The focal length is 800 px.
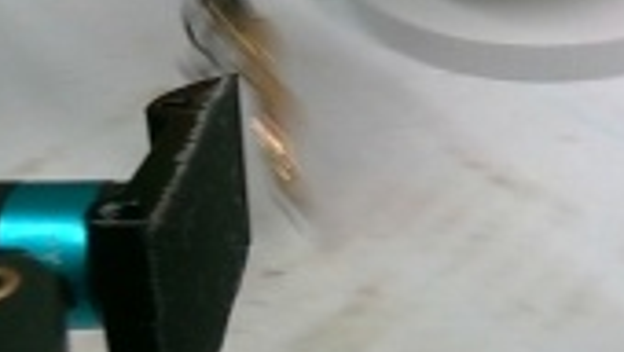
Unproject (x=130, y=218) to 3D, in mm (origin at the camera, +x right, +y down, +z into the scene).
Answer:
(-17, 4, 80)

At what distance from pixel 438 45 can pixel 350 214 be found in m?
0.077

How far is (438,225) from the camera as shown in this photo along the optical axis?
22.8 cm

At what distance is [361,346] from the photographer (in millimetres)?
203

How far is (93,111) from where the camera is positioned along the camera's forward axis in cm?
29.6

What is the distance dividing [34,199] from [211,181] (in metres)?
0.020

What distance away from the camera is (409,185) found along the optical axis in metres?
0.241

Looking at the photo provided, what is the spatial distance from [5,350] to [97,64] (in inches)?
10.49

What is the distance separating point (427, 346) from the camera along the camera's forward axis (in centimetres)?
19.9

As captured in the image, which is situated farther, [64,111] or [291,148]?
[64,111]

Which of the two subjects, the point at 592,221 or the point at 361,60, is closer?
the point at 592,221

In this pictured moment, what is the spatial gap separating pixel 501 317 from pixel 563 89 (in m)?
0.094

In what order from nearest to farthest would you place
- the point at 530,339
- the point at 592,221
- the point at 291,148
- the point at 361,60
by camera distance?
the point at 530,339 → the point at 592,221 → the point at 291,148 → the point at 361,60

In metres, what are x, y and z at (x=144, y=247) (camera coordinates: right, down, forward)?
(-0.016, 0.007, 0.078)

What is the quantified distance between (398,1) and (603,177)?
10.6 cm

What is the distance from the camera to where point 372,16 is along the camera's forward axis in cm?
29.8

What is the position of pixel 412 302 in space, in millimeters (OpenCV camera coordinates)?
(27, 34, 210)

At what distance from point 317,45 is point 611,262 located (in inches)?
5.62

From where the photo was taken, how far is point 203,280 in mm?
93

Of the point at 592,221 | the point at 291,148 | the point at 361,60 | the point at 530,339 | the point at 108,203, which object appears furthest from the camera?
the point at 361,60

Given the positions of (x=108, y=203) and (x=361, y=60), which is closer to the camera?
(x=108, y=203)

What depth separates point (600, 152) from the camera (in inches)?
9.32

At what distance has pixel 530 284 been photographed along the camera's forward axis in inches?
8.15
